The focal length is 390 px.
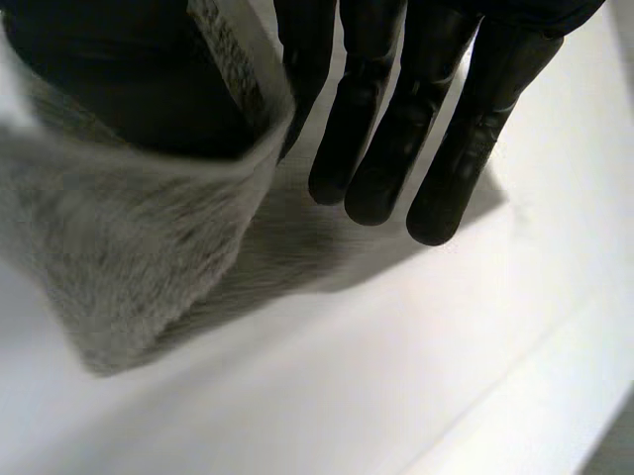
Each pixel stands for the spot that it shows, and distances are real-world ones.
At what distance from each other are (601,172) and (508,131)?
200 mm

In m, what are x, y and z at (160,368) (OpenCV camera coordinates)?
(-0.068, 0.060, 0.173)

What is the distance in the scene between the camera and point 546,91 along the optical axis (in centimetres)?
40.2

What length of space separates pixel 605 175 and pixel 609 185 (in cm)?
1.5

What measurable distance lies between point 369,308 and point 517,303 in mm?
162

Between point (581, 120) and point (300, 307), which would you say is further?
point (581, 120)

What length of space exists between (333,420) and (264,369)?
2.12 inches

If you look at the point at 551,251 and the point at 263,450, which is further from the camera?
the point at 551,251

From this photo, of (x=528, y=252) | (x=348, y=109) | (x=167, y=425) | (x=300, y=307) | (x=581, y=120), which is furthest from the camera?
(x=581, y=120)

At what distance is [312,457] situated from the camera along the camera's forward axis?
8.21 inches

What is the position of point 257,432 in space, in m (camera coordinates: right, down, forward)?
(-0.028, 0.099, 0.194)

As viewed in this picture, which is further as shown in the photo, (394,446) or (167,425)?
(394,446)

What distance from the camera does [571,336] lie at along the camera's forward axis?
1.215 feet

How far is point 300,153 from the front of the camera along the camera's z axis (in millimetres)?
225

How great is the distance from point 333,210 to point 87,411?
15.5 cm

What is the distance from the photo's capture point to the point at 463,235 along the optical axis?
298mm

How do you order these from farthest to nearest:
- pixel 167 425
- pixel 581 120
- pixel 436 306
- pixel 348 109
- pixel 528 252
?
pixel 581 120
pixel 528 252
pixel 436 306
pixel 167 425
pixel 348 109

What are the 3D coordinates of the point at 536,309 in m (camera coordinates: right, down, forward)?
(0.197, 0.066, 0.342)

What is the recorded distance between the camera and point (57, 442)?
151mm

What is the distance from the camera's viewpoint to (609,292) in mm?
432

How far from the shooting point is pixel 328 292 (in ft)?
0.743

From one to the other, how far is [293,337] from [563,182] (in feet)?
1.132

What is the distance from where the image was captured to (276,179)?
0.215 metres
